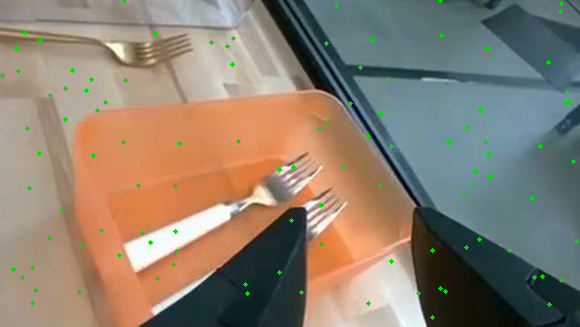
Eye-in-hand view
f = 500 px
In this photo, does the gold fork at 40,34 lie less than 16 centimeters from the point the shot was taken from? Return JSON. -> {"value": false}
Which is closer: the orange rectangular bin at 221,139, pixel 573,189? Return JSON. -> {"value": "orange rectangular bin at 221,139"}
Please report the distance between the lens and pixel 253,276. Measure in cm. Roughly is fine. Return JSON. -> {"value_cm": 7}
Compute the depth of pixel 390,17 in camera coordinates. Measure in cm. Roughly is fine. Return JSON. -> {"value_cm": 265}
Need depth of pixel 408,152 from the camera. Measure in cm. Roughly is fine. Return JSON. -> {"value_cm": 194}
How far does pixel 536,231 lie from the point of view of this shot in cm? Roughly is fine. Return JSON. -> {"value_cm": 197}
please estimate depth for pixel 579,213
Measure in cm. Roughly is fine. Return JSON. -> {"value_cm": 220}
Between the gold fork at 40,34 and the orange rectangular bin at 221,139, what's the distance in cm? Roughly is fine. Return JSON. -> {"value_cm": 15}
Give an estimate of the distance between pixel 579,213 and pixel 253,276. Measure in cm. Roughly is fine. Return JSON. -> {"value_cm": 253}
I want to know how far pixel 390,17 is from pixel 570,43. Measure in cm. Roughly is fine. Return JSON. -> {"value_cm": 200}
